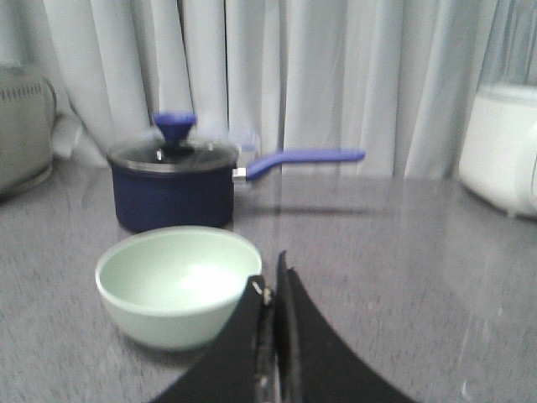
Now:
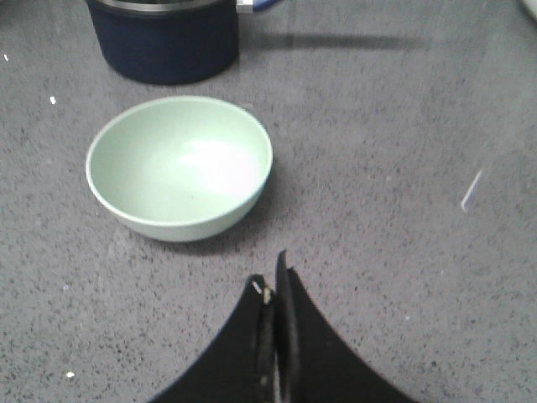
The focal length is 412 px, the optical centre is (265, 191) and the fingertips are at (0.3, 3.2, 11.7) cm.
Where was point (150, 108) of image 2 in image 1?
[156, 238]
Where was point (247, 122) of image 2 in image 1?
[241, 250]
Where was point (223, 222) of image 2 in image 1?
[214, 319]
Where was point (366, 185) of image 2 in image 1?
[350, 310]
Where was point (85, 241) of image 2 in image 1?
[78, 357]
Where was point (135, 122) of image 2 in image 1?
[141, 249]
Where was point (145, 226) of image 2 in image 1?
[144, 318]
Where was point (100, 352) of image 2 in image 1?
out of view
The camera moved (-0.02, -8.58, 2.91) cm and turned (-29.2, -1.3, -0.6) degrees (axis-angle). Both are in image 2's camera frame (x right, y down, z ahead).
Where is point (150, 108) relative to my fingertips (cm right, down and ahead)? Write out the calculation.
In image 1: (156, 238)
Lens distortion: small
With the camera's turn undone = (156, 238) rotated by (29.2, 1.3, 0.6) degrees = (159, 18)
Parallax in y = 18 - 108 = -90 px
Pixels from centre = 18 - 191 = -173 px
Depth = (focal length * move down - pixels from centre * move ahead) / parallax = (412 * (-8.58) - (-173) * 2.91) / (-90) = (-3534.96 - (-503.43)) / (-90) = -3031.53 / (-90) = 33.7 cm
Right of the camera = (x - centre x) * depth / focal length = (150 - 265) * 33.7 / 412 = -9.4 cm
Down from the camera = (y - centre y) * depth / focal length = (108 - 191) * 33.7 / 412 = -6.8 cm
Offset = (right, down, depth) - fingertips = (-9.4, -6.8, 33.7) - (0.3, 3.2, 11.7) = (-9.7, -10.0, 22.0) cm
Between the fingers? no
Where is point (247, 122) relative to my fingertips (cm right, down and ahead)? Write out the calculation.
In image 1: (241, 250)
Lens distortion: small
With the camera's turn undone = (241, 250) rotated by (29.2, 1.3, 0.6) degrees = (250, 32)
Parallax in y = 32 - 122 = -90 px
Pixels from centre = 32 - 191 = -159 px
Depth = (focal length * move down - pixels from centre * move ahead) / parallax = (412 * (-8.58) - (-159) * 2.91) / (-90) = (-3534.96 - (-462.69)) / (-90) = -3072.27 / (-90) = 34.1 cm
Right of the camera = (x - centre x) * depth / focal length = (247 - 265) * 34.1 / 412 = -1.5 cm
Down from the camera = (y - centre y) * depth / focal length = (122 - 191) * 34.1 / 412 = -5.7 cm
Offset = (right, down, depth) - fingertips = (-1.5, -5.7, 34.1) - (0.3, 3.2, 11.7) = (-1.8, -8.9, 22.4) cm
Between the fingers? no
